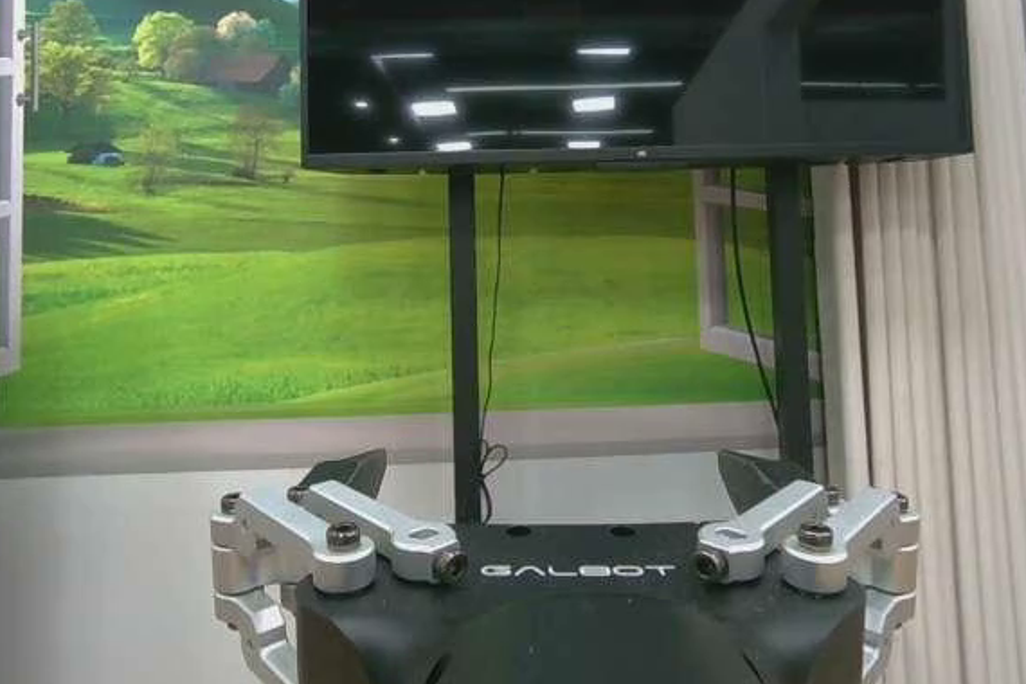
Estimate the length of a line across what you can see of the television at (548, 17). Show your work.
True size ≈ 95.7 cm
Edge pixels: (303, 17), (962, 17)
Size in the image = 962 − 303 = 659 px
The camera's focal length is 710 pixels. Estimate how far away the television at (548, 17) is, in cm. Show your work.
Depth = focal length × true size ÷ size in the image = 710 × 95.7 ÷ 659 = 103.1 cm
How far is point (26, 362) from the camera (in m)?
1.181
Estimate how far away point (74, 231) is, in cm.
119.7
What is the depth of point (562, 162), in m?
1.010
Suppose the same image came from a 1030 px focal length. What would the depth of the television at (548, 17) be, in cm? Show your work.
Depth = focal length × true size ÷ size in the image = 1030 × 95.7 ÷ 659 = 149.6 cm
